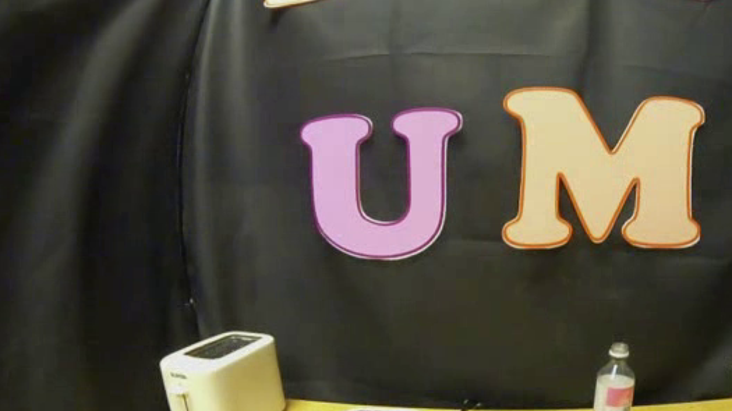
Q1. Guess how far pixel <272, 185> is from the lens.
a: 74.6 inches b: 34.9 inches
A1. b

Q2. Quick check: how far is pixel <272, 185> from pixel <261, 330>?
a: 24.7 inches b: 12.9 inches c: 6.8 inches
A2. b

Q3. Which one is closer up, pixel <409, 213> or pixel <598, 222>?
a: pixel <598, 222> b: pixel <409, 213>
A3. a

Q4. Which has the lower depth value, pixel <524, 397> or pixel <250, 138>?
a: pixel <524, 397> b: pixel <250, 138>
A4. a

